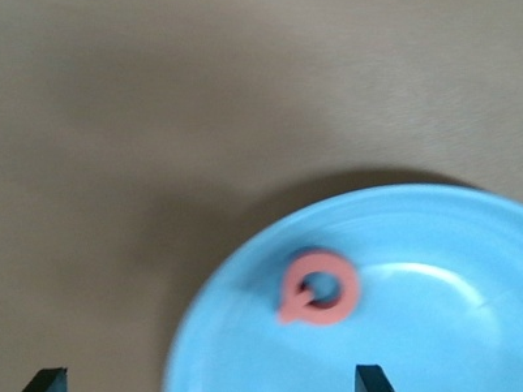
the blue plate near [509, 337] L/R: right
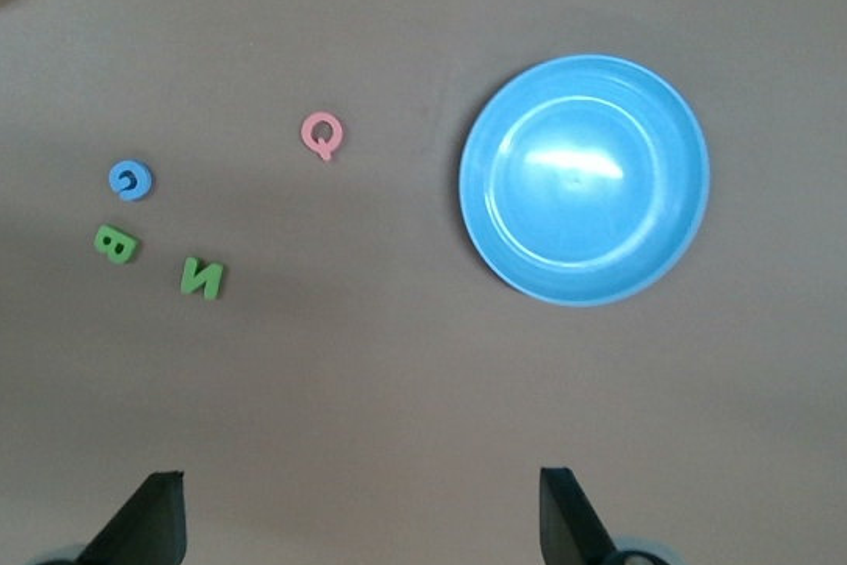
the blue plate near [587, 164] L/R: right
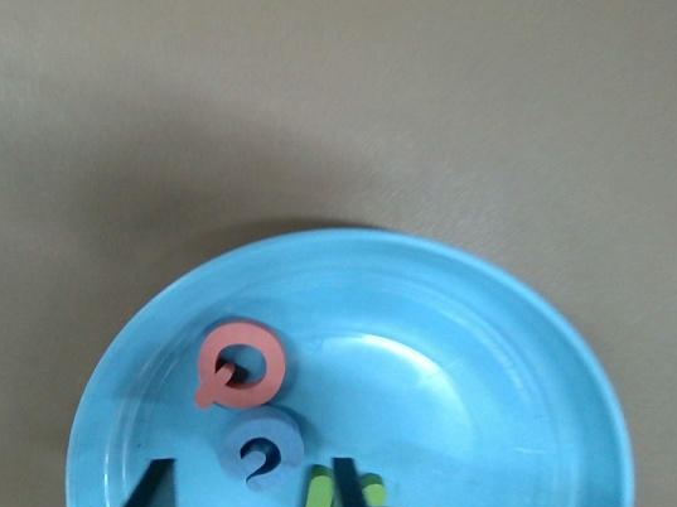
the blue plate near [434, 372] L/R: right
